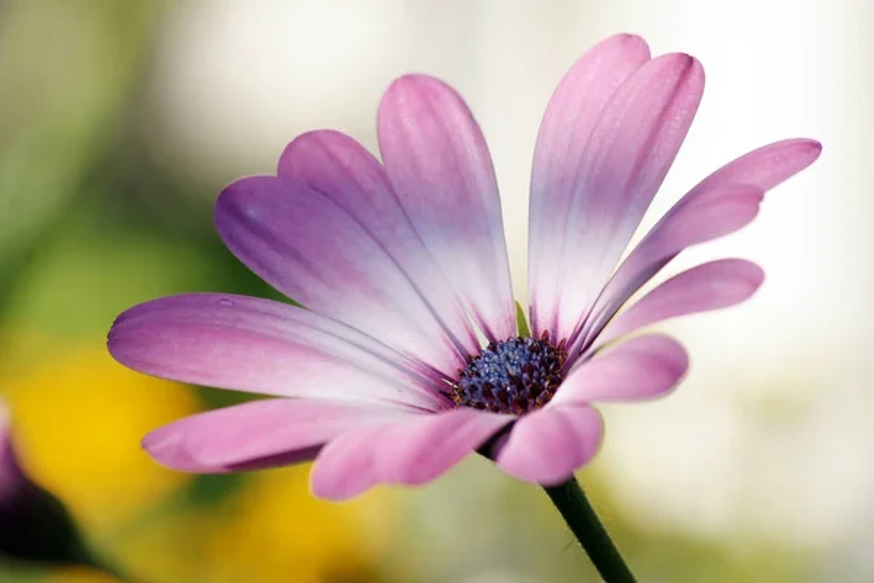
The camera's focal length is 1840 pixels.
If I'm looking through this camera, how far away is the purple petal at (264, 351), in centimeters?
15.0 cm
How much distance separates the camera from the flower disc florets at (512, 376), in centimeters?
16.3 cm
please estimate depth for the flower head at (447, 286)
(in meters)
0.168 m
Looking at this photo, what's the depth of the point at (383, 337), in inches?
6.4 in
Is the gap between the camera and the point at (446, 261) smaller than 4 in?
nope
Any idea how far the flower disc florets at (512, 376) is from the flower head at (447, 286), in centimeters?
1.1 cm
